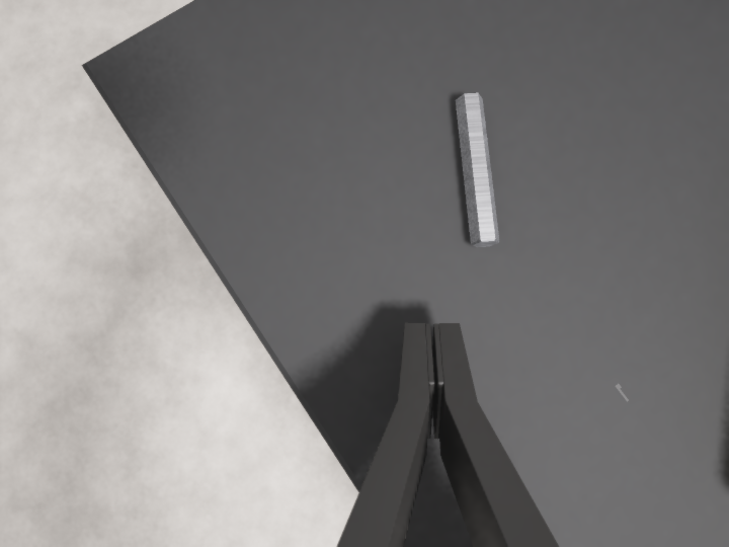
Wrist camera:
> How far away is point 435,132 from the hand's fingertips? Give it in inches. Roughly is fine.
Around 3 inches, I'd say.
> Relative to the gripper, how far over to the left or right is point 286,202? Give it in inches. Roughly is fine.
Maybe 2 inches to the left.
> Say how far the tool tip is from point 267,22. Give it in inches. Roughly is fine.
5 inches.
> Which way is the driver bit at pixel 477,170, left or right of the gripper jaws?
That's right.
